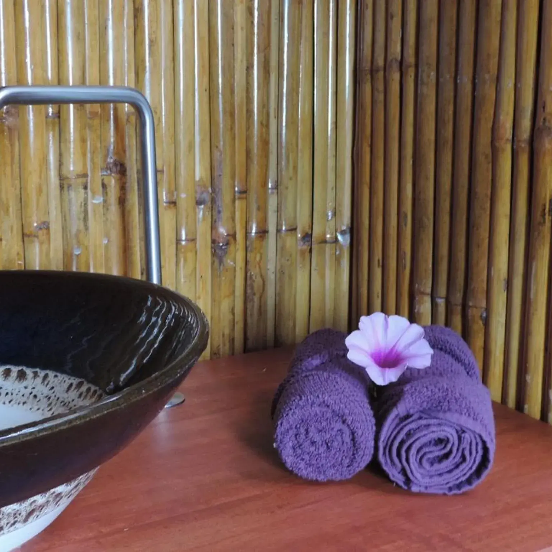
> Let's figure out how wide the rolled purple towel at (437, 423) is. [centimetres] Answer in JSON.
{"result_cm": 10.2}
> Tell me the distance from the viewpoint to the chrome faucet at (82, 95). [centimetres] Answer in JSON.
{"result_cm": 108.1}
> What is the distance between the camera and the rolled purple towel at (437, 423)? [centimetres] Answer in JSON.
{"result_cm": 95.9}
